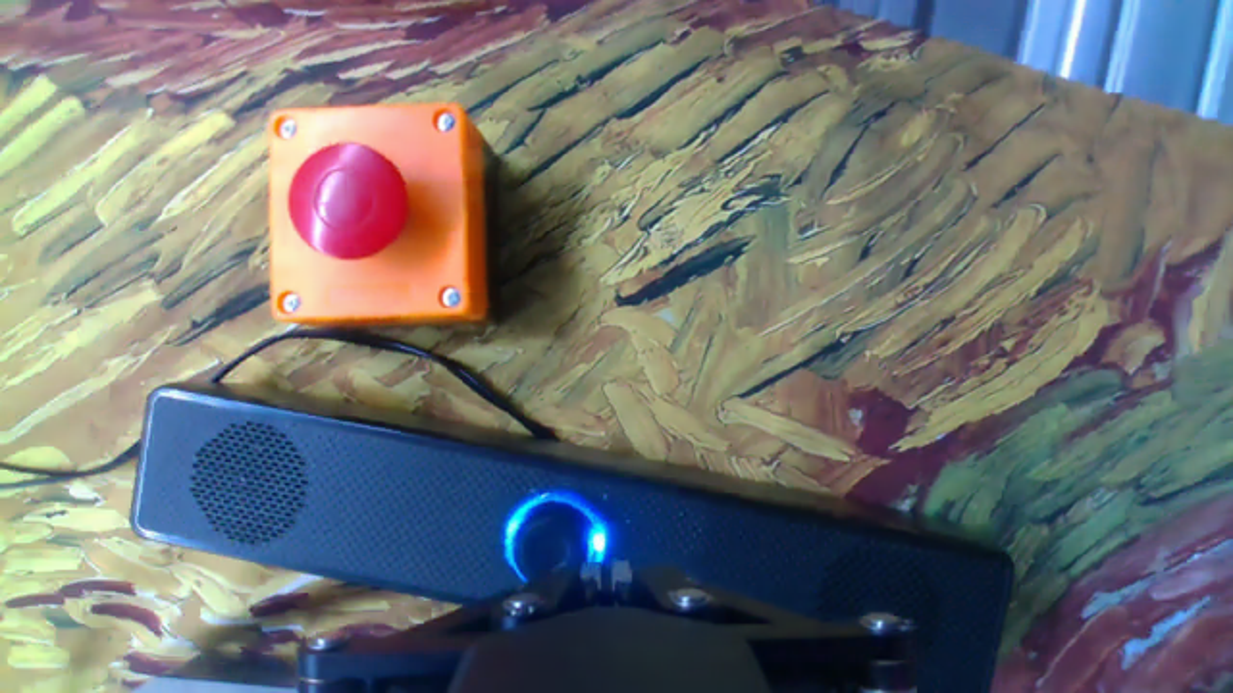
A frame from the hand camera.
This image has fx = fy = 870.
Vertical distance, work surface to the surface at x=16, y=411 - 0.000 m
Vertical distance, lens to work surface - 0.370 m
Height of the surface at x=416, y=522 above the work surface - 0.052 m
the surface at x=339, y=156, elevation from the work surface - 0.087 m
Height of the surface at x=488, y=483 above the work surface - 0.054 m
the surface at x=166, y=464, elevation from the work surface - 0.052 m
